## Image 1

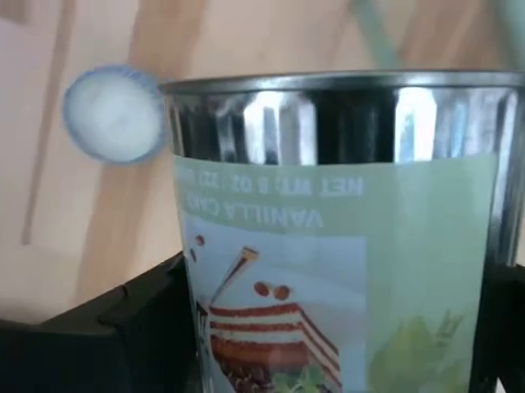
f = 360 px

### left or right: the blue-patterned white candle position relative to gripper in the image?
left

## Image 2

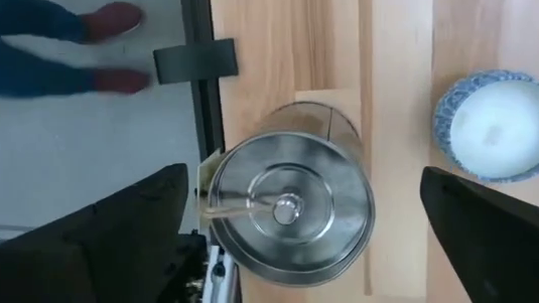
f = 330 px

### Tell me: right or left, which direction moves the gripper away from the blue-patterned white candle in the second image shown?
left

